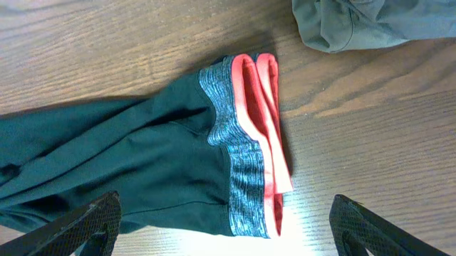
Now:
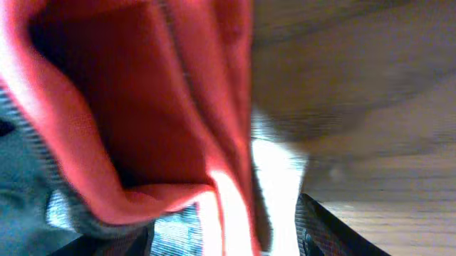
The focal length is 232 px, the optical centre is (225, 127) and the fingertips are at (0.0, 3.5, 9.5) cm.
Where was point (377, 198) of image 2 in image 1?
[326, 129]
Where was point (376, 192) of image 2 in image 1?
[325, 126]
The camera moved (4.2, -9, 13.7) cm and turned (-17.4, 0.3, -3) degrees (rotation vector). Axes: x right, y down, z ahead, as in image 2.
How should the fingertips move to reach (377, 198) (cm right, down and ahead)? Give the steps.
Same point in image 1: (326, 129)
Lens distortion: small
With the camera's turn undone = (326, 129) rotated by (17.4, -0.3, 3) degrees = (330, 62)
Shift in y = 62 - 198 = -136 px
Pixels from centre = 62 - 127 = -65 px
Depth = (focal length × move down - pixels from centre × move ahead) / shift = (232 × (-9) - (-65) × 13.7) / (-136) = (-2088 - (-890.5)) / (-136) = -1197.5 / (-136) = 8.8 cm
Right of the camera ≈ 5.9 cm
Down from the camera ≈ 2.8 cm
Offset = (right, down, depth) - fingertips = (5.9, 2.8, 8.8) - (0.0, 3.5, 9.5) = (5.9, -0.7, -0.7) cm
Would the fingertips close on that exact spot? no
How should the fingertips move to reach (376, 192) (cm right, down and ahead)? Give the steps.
Same point in image 1: (325, 126)
Lens distortion: small
With the camera's turn undone = (325, 126) rotated by (17.4, -0.3, 3) degrees = (330, 59)
Shift in y = 59 - 192 = -133 px
Pixels from centre = 59 - 127 = -68 px
Depth = (focal length × move down - pixels from centre × move ahead) / shift = (232 × (-9) - (-68) × 13.7) / (-133) = (-2088 - (-931.6)) / (-133) = -1156.4 / (-133) = 8.7 cm
Right of the camera = (x - centre x) × depth / focal length = (376 - 225) × 8.7 / 232 = 5.7 cm
Down from the camera = (y - centre y) × depth / focal length = (192 - 127) × 8.7 / 232 = 2.4 cm
Offset = (right, down, depth) - fingertips = (5.7, 2.4, 8.7) - (0.0, 3.5, 9.5) = (5.7, -1.1, -0.8) cm
Would the fingertips close on that exact spot? no
